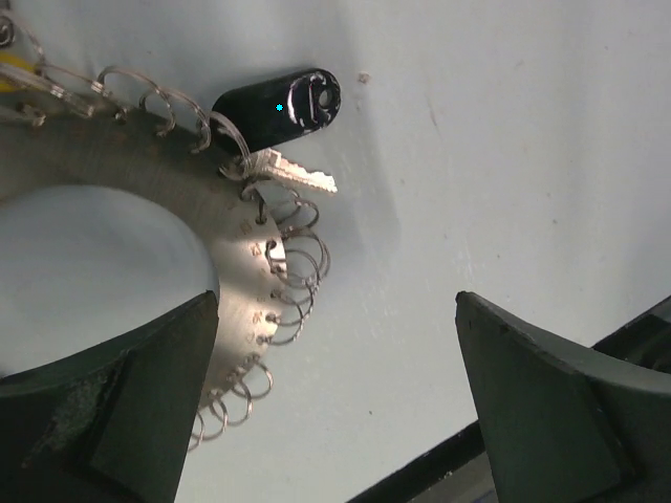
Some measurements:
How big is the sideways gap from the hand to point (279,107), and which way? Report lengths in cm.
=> Left by 1.8 centimeters
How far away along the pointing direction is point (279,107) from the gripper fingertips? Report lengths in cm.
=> Around 4.7 centimeters
